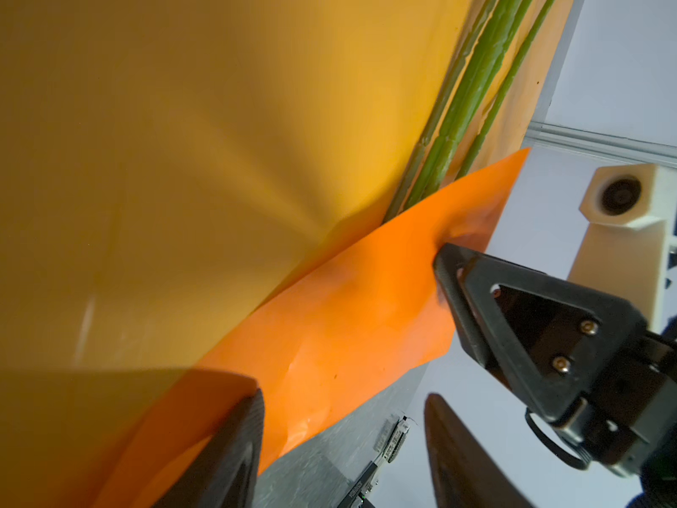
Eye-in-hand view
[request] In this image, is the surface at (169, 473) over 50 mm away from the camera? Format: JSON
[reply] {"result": true}
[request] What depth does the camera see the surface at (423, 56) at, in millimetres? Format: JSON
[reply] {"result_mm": 99}
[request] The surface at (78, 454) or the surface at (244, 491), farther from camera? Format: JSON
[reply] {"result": "surface at (244, 491)"}
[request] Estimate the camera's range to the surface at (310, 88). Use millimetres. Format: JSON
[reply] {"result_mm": 68}
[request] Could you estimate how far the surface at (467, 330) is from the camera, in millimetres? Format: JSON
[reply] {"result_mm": 162}
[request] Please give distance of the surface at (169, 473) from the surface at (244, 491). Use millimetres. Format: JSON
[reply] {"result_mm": 22}
